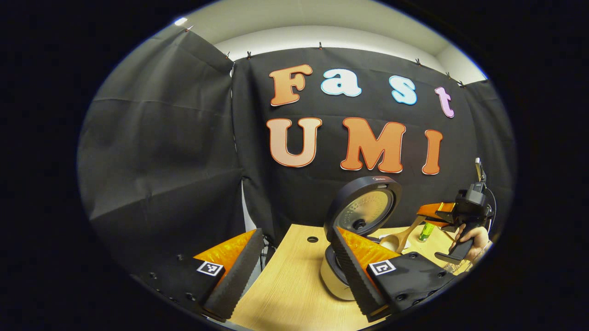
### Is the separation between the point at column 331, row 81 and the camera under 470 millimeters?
no

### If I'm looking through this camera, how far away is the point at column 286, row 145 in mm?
839 millimeters

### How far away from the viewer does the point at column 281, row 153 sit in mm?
862 millimeters

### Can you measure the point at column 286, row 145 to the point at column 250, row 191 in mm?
452 millimeters

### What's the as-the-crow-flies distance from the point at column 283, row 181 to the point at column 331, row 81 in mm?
753 millimeters

